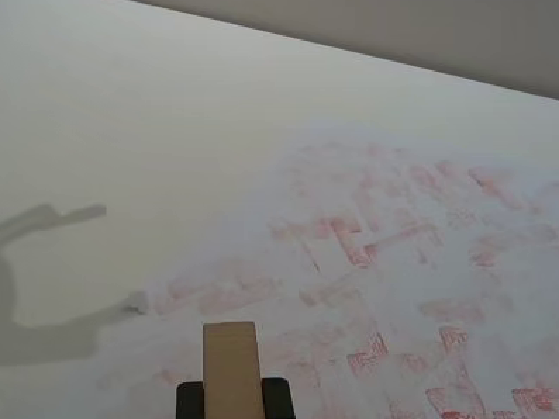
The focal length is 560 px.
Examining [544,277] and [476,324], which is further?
[544,277]

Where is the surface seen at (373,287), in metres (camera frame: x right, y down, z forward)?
(0.043, 0.036, 0.260)

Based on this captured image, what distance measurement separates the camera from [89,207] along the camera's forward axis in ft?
0.99

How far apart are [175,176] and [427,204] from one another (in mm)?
145

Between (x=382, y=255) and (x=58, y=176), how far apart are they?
0.20 metres

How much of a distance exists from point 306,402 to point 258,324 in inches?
1.71

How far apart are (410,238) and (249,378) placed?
0.15 meters

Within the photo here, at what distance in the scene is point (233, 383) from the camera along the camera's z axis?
0.16m

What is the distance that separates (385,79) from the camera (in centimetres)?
45.2

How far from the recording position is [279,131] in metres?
0.38

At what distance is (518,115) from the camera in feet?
1.33

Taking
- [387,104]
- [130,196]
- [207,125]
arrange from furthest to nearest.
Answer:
[387,104]
[207,125]
[130,196]

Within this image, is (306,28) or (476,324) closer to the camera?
(476,324)

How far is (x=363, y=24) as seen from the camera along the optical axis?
19.30 inches

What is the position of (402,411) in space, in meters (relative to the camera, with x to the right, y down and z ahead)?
(0.045, 0.075, 0.206)

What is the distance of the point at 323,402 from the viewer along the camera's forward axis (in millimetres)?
207

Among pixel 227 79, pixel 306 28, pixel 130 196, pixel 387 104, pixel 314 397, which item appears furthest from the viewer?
pixel 306 28

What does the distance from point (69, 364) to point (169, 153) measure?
0.557 feet

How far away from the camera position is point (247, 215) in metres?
0.30

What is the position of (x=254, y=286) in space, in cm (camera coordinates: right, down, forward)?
(-1.2, 3.6, 25.6)

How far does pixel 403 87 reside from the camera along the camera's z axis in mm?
438

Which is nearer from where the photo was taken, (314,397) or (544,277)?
(314,397)

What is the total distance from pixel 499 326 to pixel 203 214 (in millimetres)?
154
